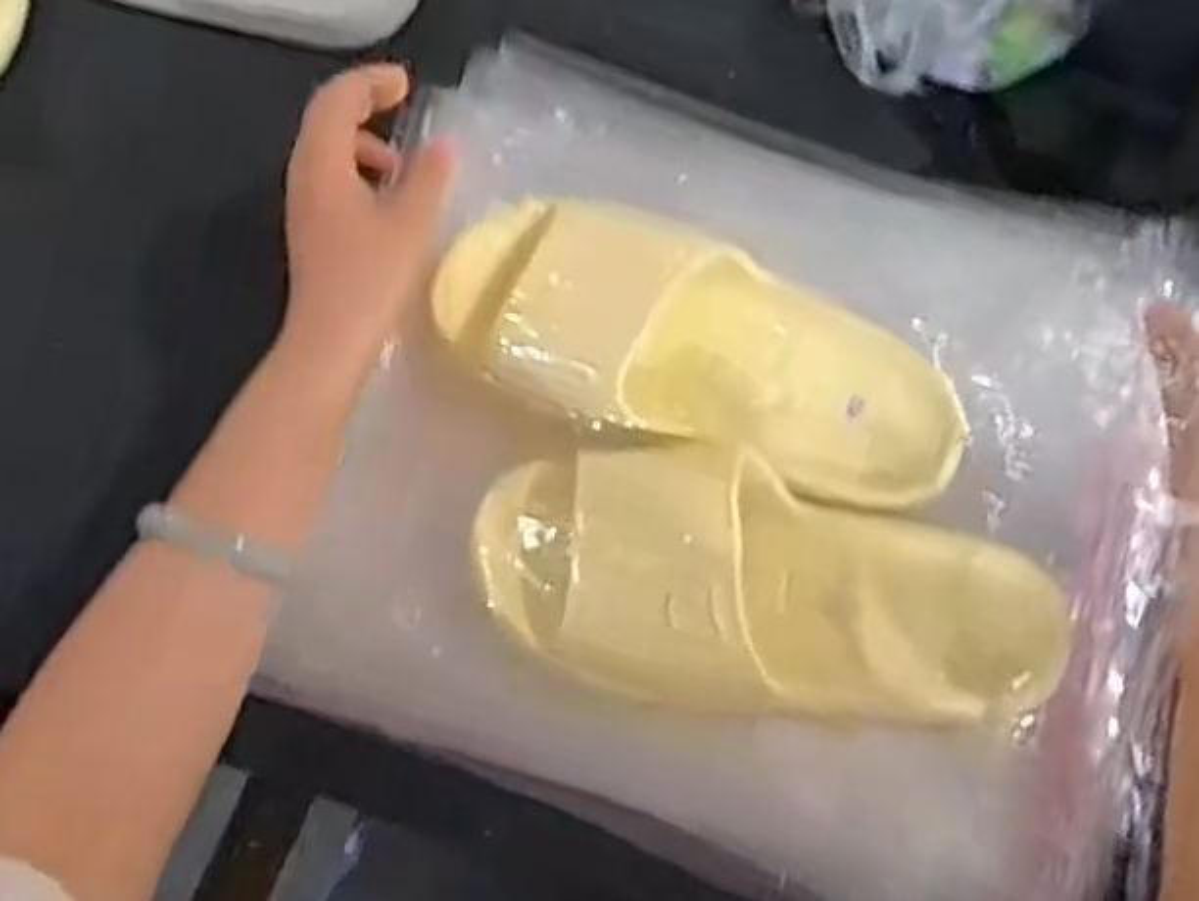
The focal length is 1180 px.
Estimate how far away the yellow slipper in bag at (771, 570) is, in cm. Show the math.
Edges: (477, 566), (1065, 597)
True span ≈ 23.8 cm
Span in pixels = √((1065 − 477)² + (597 − 566)²) = 589 px
Distance = focal length × true span / span in pixels = 1180 × 23.8 / 589 = 47.7 cm
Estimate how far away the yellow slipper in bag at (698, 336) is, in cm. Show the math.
Edges: (442, 262), (967, 436)
True span ≈ 24.3 cm
Span in pixels = √((967 − 442)² + (436 − 262)²) = 553 px
Distance = focal length × true span / span in pixels = 1180 × 24.3 / 553 = 51.9 cm
